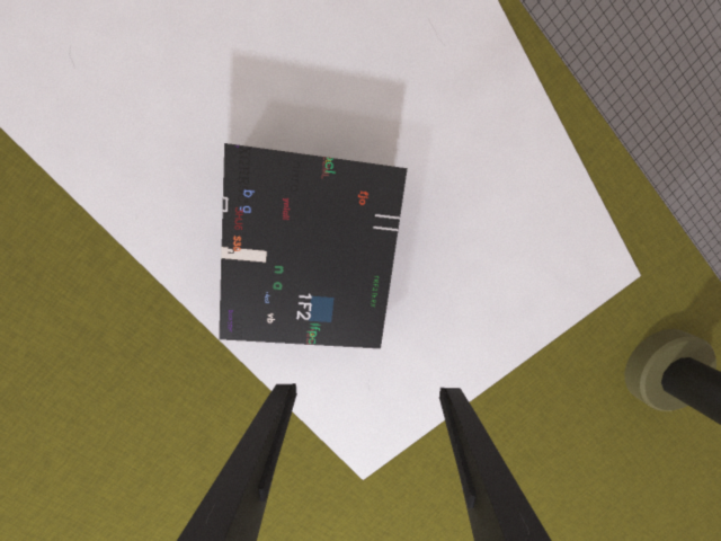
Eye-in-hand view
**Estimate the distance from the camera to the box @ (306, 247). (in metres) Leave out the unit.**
0.252

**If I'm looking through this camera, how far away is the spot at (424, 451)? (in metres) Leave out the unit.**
0.374

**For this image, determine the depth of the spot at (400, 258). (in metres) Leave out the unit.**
0.315

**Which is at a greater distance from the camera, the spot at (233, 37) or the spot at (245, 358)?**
spot at (245, 358)

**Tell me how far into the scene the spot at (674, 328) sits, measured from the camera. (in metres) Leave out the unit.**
0.374

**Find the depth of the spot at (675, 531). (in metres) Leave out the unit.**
0.456

